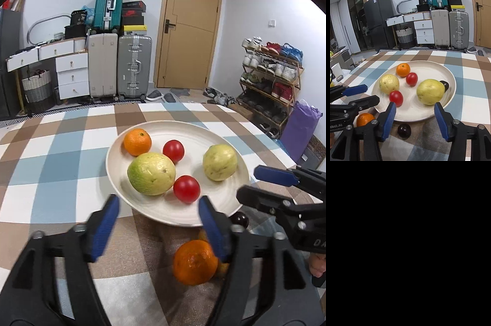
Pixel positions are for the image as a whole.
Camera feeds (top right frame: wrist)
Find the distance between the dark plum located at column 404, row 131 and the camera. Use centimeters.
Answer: That's 12.3 cm.
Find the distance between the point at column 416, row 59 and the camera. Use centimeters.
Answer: That's 35.8 cm.
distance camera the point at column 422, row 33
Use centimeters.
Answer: 167.8 cm, roughly.
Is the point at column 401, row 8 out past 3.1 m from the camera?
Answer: no
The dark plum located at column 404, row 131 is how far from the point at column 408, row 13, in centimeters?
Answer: approx 202.9 cm
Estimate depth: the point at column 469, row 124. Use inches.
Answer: About 4.8 in.
